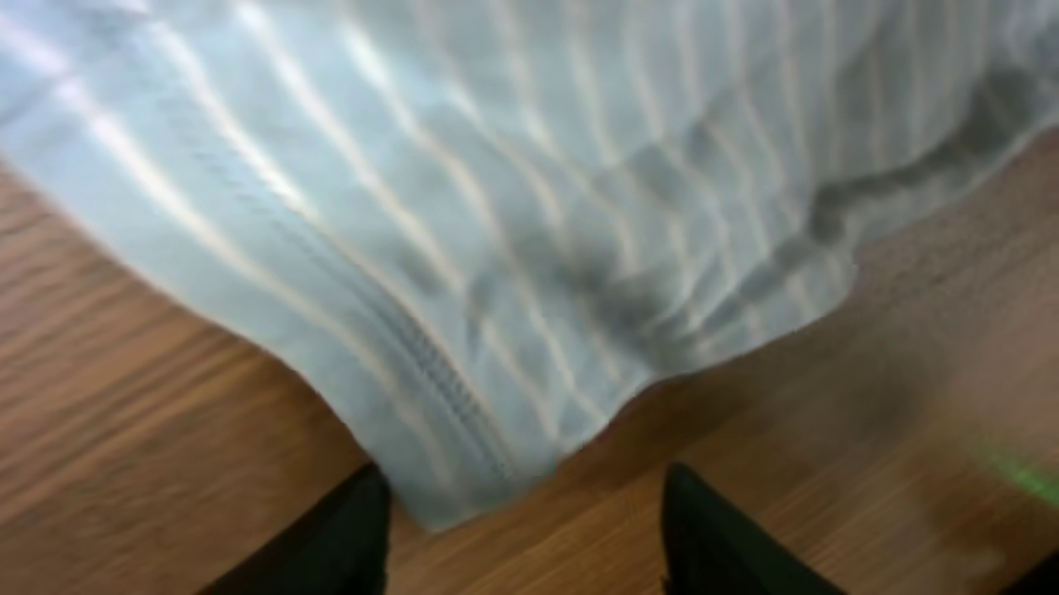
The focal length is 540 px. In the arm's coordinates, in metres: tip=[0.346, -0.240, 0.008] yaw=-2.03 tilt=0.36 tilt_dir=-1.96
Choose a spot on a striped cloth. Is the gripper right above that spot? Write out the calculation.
Striped cloth: pixel (508, 204)
Going straight down, the gripper lands at: (493, 423)
Offset right in the picture ~ 0.002 m
Offset up in the picture ~ 0.047 m
Picture right, in the arm's axes = (cos(yaw), sin(yaw)) = (cos(-2.03), sin(-2.03)) = (-0.443, -0.896)
Picture up, in the arm's axes = (-sin(yaw), cos(yaw)) = (0.896, -0.443)
Move = offset right * picture right + offset up * picture up = 0.002 * (-0.443, -0.896) + 0.047 * (0.896, -0.443) = (0.041, -0.023) m
Target = tip + move = (0.346, -0.240) + (0.041, -0.023) = (0.387, -0.263) m
Distance to move = sqrt(0.041**2 + (-0.023)**2) = 0.047 m
Lined up (within 0.02 m)? 0.047 >= 0.02, so no
